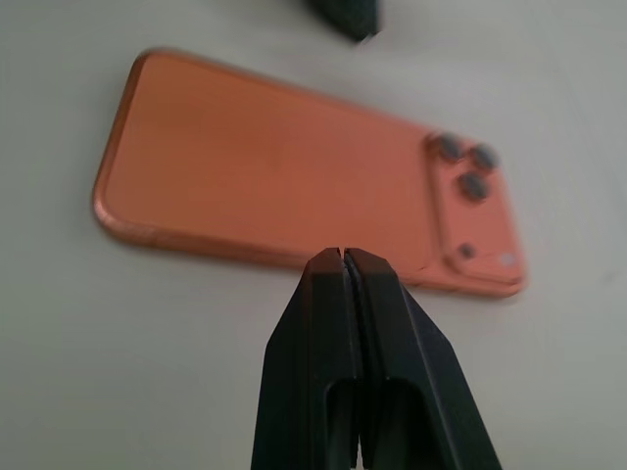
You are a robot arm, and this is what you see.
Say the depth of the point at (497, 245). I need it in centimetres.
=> It's roughly 17.5 centimetres from the lens.
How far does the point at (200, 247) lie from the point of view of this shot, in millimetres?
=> About 125 millimetres.
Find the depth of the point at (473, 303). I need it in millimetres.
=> Around 171 millimetres.
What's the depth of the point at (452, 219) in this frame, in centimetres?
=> It's 17.0 centimetres away.
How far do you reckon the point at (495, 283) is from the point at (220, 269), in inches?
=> 4.7 inches
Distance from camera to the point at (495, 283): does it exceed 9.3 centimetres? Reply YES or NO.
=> YES
